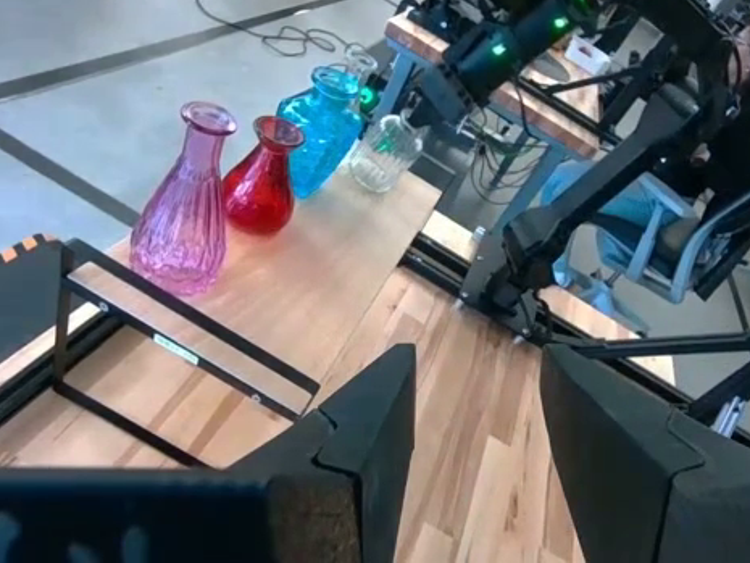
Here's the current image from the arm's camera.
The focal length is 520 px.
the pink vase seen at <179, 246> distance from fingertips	349 mm
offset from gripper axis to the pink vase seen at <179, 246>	205 mm left and 55 mm down
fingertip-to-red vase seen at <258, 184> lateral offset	173 mm left
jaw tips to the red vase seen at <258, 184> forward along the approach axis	371 mm
